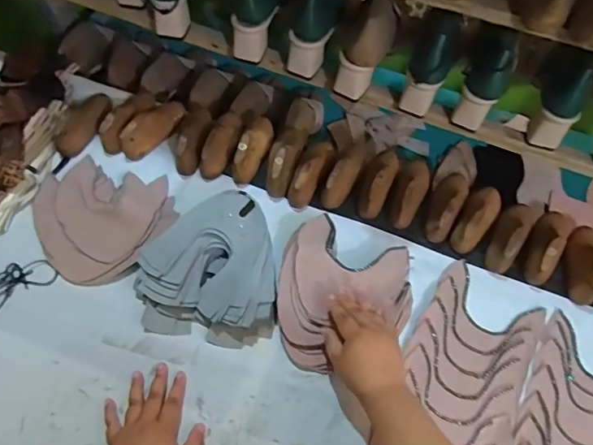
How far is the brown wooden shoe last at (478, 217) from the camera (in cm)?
74.6
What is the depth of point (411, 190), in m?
0.736
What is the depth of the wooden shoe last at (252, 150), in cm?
79.1
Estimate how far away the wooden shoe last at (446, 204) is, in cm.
75.7
